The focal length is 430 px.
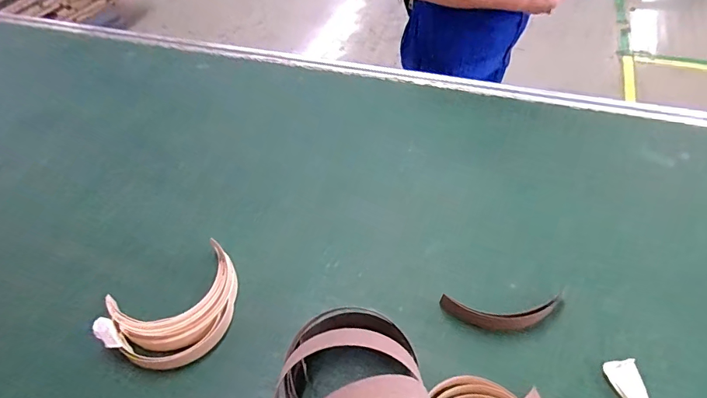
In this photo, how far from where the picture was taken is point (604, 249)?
591mm

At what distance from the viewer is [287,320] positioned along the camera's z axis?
1.776 feet

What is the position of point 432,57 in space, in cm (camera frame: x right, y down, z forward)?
(19.1, -34.2, 107.4)

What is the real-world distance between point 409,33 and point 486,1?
0.731 ft

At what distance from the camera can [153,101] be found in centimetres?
92.4

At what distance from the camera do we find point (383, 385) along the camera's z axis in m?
0.36

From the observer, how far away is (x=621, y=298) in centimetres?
53.4

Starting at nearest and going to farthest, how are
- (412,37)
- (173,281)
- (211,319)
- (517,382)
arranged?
(517,382)
(211,319)
(173,281)
(412,37)

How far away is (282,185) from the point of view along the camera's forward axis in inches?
28.15

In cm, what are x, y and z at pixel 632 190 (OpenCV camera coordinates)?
(42.0, -1.3, 66.3)

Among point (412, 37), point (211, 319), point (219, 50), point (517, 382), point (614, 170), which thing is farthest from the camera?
point (412, 37)

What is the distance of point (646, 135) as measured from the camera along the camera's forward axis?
2.334 feet

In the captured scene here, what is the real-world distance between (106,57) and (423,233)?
87.0cm

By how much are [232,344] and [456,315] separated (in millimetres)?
276

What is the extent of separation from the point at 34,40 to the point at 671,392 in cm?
133.3

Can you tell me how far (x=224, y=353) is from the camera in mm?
520

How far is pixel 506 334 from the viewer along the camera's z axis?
50.6 cm

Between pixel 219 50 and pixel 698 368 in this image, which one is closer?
pixel 698 368

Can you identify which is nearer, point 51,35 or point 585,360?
point 585,360

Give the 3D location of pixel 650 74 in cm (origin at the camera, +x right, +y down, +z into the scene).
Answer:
(152.4, -63.7, 228.1)

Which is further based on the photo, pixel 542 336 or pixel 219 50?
pixel 219 50

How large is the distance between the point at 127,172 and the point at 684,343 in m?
0.85

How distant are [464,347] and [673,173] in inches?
17.28
